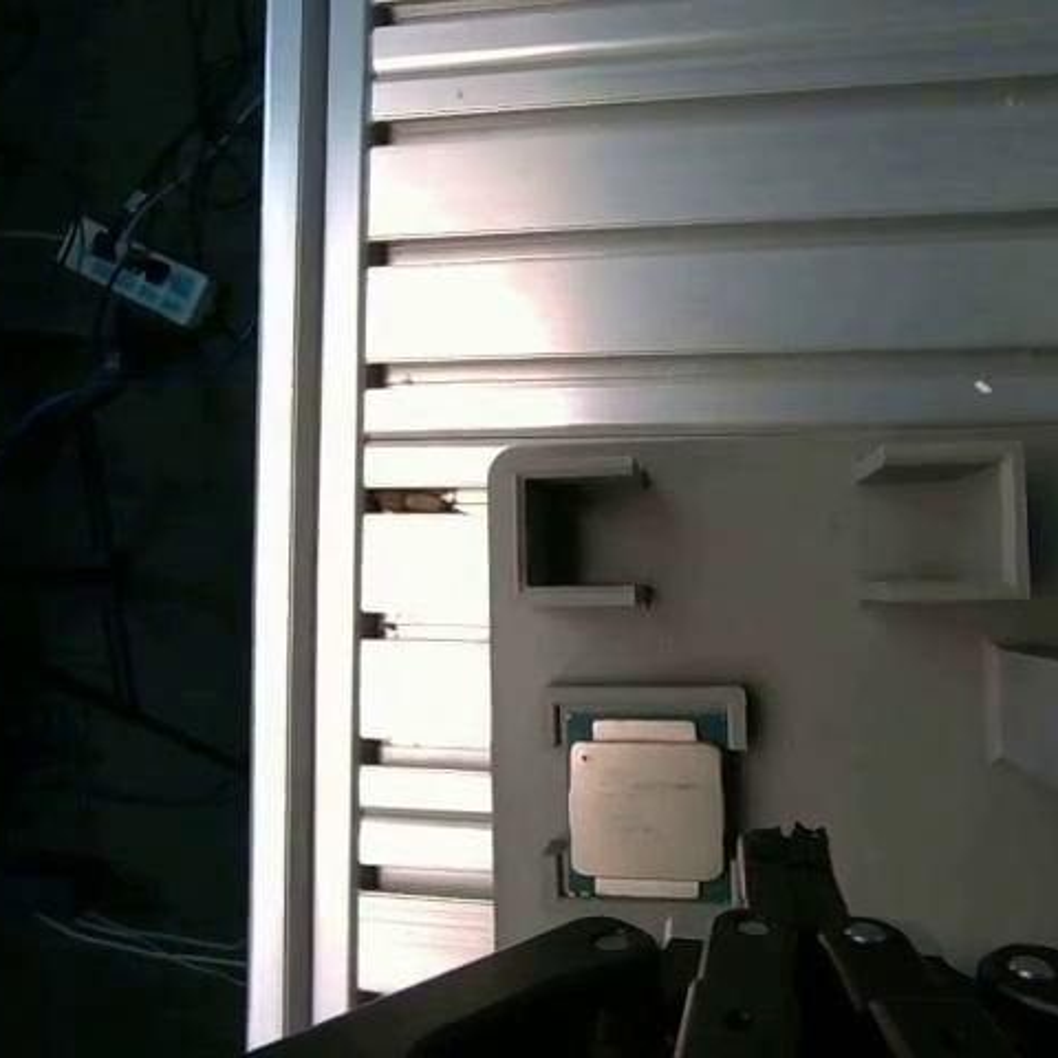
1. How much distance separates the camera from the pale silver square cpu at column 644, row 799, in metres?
About 0.232 m
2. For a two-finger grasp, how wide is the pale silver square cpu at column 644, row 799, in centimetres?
About 4.1 cm
